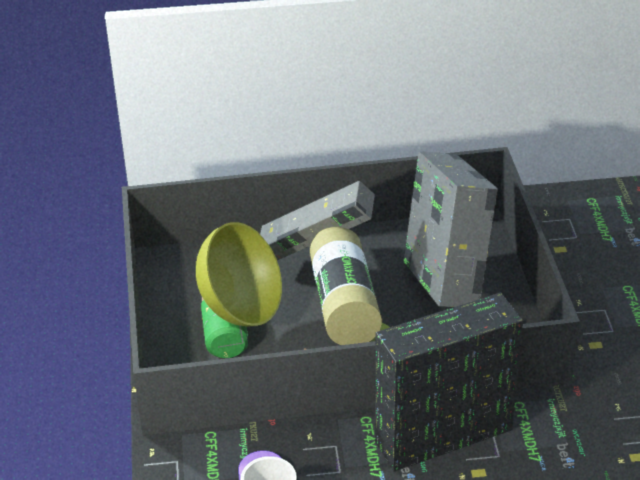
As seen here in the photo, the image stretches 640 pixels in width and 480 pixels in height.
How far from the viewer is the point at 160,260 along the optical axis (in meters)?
2.202

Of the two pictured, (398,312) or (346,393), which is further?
(398,312)

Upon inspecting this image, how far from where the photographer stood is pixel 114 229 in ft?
11.986

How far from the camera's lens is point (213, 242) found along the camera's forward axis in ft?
6.611

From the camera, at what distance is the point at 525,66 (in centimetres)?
245.9

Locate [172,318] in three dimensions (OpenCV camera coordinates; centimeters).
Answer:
(-21.8, 11.6, 210.1)

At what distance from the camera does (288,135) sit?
2498 mm

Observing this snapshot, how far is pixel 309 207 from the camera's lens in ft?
6.879

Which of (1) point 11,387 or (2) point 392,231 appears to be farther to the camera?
(1) point 11,387

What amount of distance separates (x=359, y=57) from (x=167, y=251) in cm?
48.7

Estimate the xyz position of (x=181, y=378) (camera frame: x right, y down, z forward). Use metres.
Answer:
(-0.183, 0.183, 1.871)

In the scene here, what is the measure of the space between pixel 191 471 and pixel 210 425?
0.081 meters

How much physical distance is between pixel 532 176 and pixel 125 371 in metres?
1.138

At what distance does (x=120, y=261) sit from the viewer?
11.670ft

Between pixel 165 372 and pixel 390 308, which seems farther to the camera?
pixel 390 308

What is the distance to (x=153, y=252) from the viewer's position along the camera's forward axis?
221.7cm

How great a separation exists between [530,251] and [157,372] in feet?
1.977
